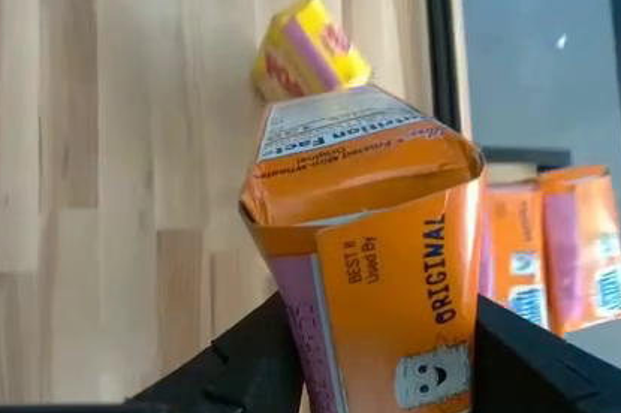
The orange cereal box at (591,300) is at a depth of 0.212 meters.
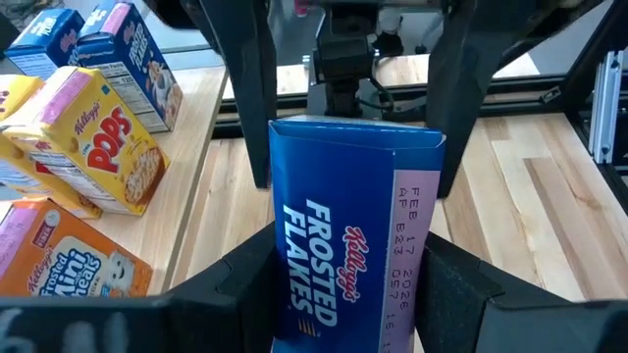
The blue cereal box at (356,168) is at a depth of 0.074 meters.
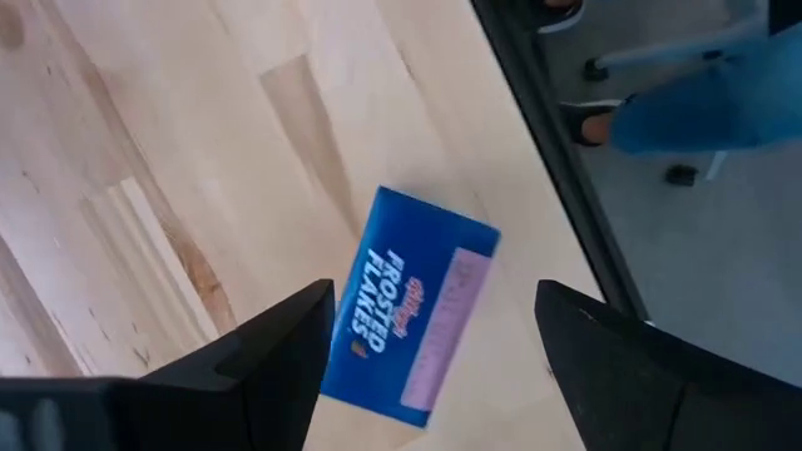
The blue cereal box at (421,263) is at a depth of 0.130 meters.
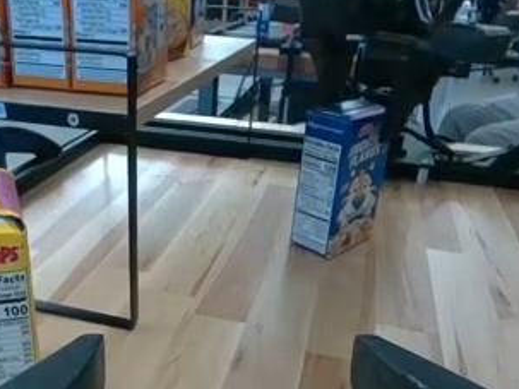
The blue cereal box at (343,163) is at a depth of 0.445 meters.
